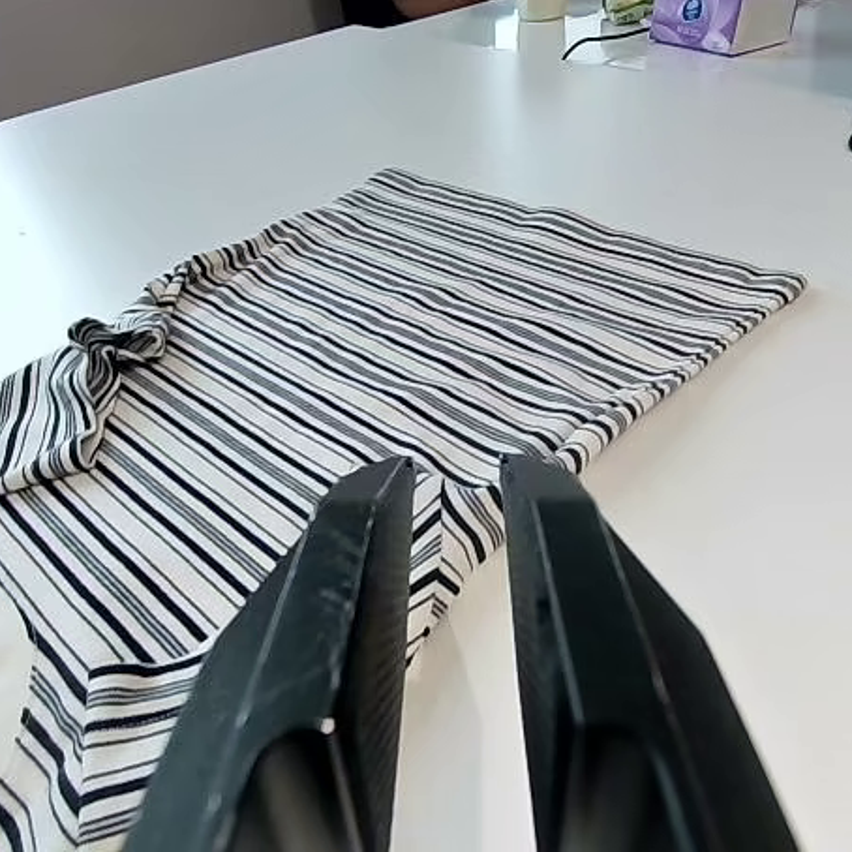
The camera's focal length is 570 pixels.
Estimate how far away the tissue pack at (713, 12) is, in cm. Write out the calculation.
True span ~ 15.2 cm
Endpoints: (653, 9), (795, 18)
Apparent span = sqrt((795 - 653)**2 + (18 - 9)**2) = 142 px
Depth = focal length * true span / apparent span = 570 * 15.2 / 142 = 61.0 cm
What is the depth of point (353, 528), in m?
0.072
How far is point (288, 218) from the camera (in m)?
0.424
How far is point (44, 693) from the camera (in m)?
0.184
